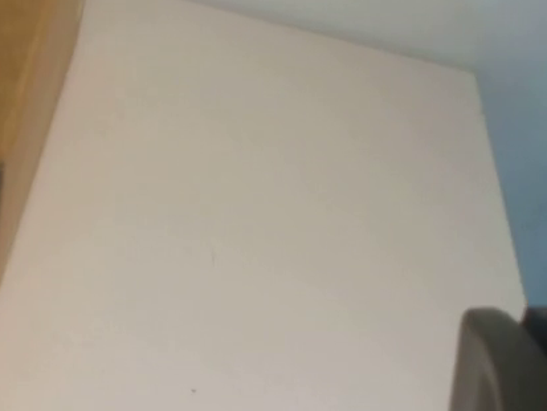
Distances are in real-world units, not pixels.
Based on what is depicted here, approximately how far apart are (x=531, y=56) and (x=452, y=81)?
78mm

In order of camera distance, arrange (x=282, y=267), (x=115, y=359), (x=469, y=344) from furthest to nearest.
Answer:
(x=282, y=267) → (x=115, y=359) → (x=469, y=344)

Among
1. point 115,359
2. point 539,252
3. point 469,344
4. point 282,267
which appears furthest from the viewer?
point 539,252

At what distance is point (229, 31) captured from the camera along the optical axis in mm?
730

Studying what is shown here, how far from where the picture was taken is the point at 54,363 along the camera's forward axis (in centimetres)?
49.3

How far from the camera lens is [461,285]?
25.30 inches

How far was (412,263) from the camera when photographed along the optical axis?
64.0 centimetres

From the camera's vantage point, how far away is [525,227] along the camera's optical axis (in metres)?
0.99

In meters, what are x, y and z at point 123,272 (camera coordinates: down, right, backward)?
(0.047, -0.104, -0.548)

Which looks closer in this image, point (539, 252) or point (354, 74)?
point (354, 74)

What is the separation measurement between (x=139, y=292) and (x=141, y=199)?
79 millimetres

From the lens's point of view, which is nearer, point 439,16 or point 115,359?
point 115,359

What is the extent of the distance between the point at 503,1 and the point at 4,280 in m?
0.50

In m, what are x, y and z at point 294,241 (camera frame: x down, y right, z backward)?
(0.028, 0.016, -0.614)

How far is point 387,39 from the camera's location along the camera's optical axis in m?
0.78

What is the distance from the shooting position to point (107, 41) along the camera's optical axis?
0.67 m

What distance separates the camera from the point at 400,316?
1.986ft

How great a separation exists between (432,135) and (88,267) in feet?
1.14

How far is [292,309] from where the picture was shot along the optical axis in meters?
0.58

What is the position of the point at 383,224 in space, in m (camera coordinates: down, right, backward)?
(0.016, 0.088, -0.654)

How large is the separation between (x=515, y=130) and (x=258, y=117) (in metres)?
0.33

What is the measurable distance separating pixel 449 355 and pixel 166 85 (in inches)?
12.22

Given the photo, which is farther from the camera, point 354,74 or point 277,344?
point 354,74
